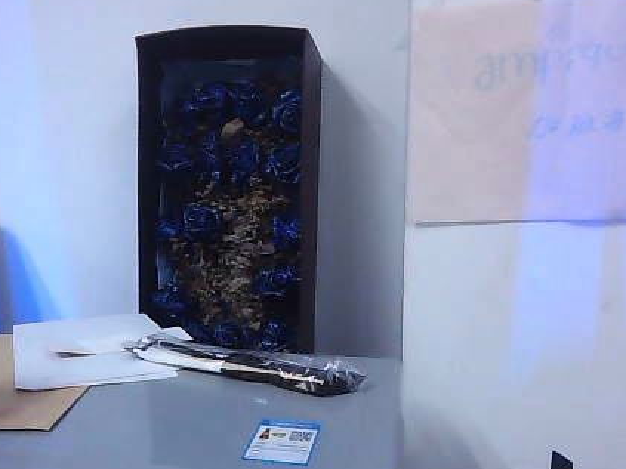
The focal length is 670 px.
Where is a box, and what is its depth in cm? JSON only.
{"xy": [230, 93], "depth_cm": 86.4}
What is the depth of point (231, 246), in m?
0.85
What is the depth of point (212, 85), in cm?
86.9
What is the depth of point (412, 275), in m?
0.73
